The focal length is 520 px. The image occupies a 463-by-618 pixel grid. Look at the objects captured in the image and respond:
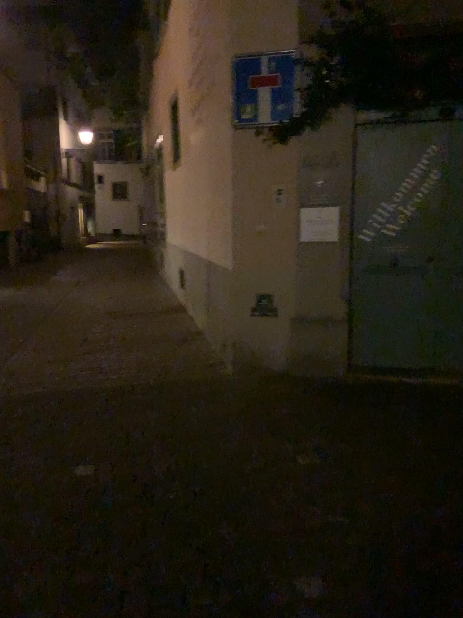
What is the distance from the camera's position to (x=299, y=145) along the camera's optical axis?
13.7ft

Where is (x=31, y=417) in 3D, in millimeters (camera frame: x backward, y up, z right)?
(-3658, -819, -1414)

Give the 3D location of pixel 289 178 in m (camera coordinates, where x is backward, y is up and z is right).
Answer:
(-4.36, 1.04, 0.50)

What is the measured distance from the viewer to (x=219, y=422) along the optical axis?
3.50 meters

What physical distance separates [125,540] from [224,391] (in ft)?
6.18

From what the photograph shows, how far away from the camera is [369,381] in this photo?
4133 mm

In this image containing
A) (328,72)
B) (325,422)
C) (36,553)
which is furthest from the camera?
(328,72)

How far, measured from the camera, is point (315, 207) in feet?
13.6

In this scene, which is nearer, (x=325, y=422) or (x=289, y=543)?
(x=289, y=543)

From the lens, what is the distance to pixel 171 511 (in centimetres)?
249

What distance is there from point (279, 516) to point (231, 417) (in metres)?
1.19

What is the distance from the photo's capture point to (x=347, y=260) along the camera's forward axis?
13.7 ft

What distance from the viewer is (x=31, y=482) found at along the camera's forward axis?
109 inches

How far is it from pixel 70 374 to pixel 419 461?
3054 millimetres

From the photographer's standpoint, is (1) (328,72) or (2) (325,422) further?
(1) (328,72)

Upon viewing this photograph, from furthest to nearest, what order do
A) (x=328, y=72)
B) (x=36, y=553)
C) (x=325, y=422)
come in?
(x=328, y=72)
(x=325, y=422)
(x=36, y=553)

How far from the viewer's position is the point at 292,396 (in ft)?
12.8

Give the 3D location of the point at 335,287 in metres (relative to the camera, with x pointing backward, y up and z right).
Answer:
(-4.22, 0.12, 0.86)

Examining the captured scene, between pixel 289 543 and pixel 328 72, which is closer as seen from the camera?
pixel 289 543

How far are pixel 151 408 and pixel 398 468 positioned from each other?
5.86 ft

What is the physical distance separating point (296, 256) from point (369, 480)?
6.84 feet

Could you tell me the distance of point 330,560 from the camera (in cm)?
211

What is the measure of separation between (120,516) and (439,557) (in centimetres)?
142
